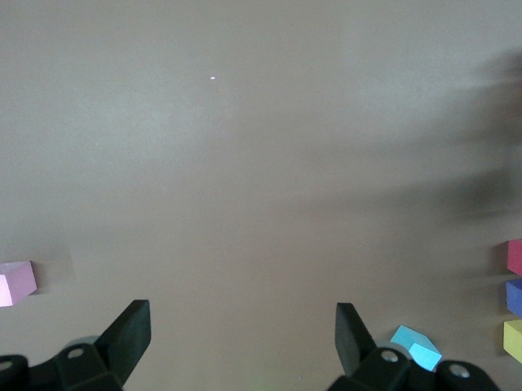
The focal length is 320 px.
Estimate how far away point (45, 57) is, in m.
0.524
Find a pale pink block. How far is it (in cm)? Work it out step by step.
Location: (16, 283)
Edge pixels: (18, 261), (18, 302)
Span in the image = 302 - 261 = 41 px
Actual span ~ 7.3 cm
Depth = focal length * actual span / span in the image = 320 * 7.3 / 41 = 57.0 cm
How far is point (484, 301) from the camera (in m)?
0.628
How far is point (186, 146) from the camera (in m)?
0.557
